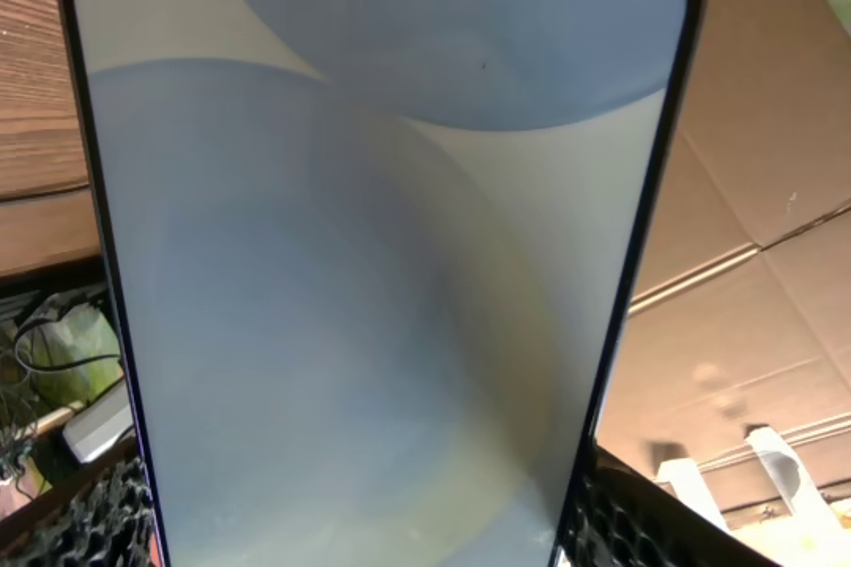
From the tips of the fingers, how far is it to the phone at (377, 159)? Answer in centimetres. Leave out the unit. 5.8
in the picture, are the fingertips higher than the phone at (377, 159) no
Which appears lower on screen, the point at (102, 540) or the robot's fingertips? the point at (102, 540)
